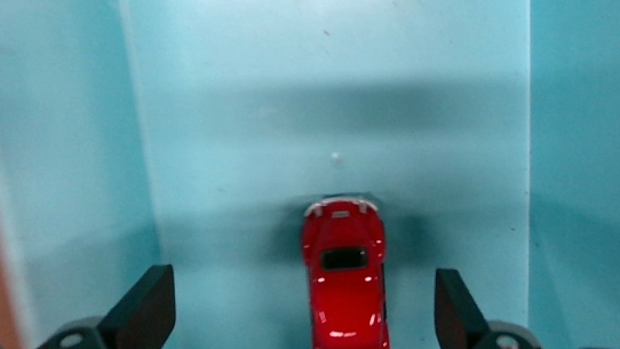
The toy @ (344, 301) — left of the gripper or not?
No
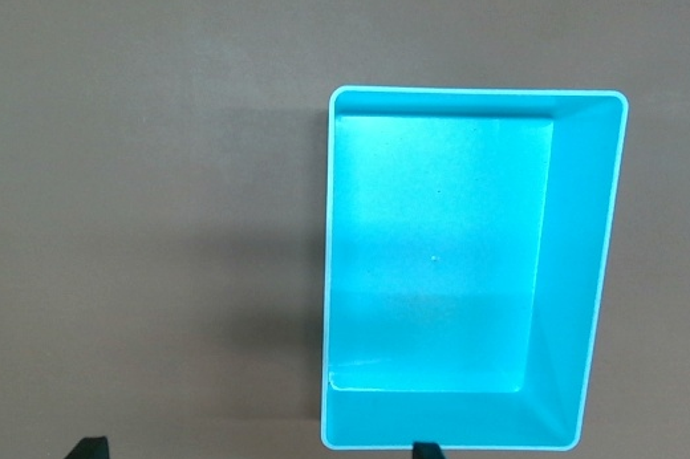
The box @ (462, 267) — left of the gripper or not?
No
